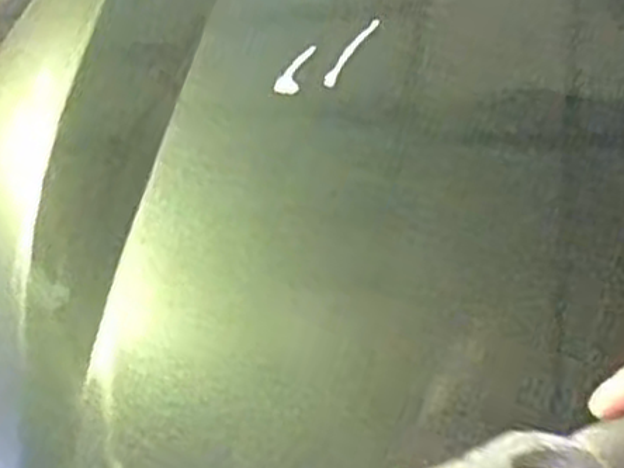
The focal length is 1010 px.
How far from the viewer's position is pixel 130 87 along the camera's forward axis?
6.071 ft

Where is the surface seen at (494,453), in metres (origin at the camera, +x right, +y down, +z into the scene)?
(0.068, 0.082, 0.383)

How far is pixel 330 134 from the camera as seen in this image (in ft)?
5.387

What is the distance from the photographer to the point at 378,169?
5.399 feet

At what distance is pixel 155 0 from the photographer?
219.4 cm

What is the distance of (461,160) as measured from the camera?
165.0 centimetres

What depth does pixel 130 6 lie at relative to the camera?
2203 mm

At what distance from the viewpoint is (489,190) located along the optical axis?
1.551m

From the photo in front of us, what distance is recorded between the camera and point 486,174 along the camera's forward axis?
5.181 ft

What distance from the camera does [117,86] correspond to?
5.976 feet
